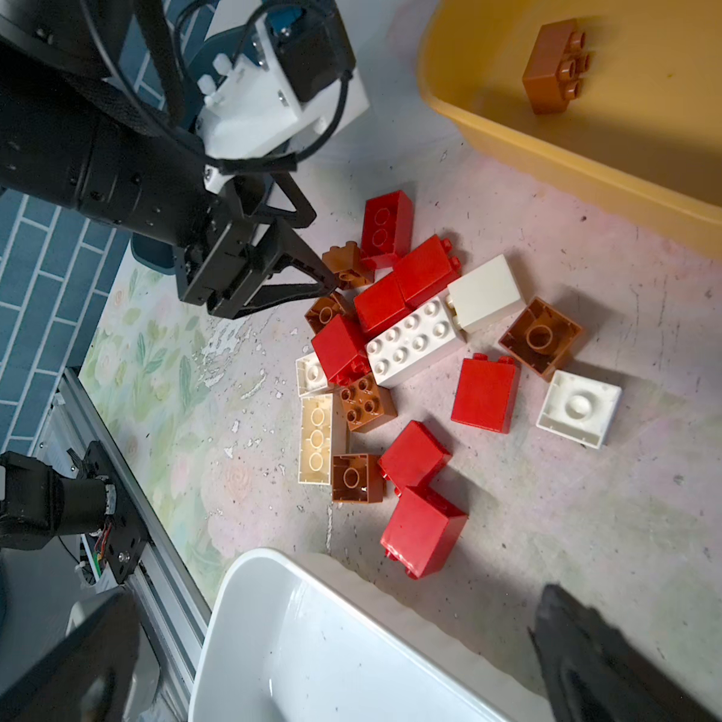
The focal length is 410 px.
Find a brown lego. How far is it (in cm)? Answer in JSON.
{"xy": [538, 339], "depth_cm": 23.7}
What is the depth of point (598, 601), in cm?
20.9
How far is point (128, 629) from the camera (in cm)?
9.2
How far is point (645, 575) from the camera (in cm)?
19.9
